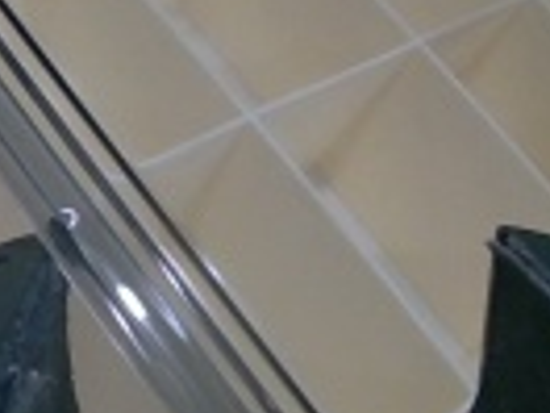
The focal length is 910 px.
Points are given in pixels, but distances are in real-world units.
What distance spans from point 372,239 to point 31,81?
0.451ft

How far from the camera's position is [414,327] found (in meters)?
0.159

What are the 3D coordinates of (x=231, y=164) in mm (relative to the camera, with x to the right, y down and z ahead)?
(-9, -8, 171)

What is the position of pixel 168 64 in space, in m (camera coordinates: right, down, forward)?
(-0.021, -0.027, 0.172)

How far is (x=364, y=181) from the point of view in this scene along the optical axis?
0.225 meters

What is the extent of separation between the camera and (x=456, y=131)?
20.5 cm

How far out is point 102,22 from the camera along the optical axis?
0.180 meters

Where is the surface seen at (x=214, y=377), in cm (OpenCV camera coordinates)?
(-0.7, 1.8, 9.6)

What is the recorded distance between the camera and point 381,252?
8.96 inches

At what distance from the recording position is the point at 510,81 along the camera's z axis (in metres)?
0.254

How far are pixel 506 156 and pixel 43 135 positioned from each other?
12.4 centimetres

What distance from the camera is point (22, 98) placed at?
0.102 metres

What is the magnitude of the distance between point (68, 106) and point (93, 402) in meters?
0.041

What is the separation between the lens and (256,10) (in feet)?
0.741

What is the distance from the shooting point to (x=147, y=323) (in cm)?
9.8

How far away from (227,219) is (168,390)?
82mm
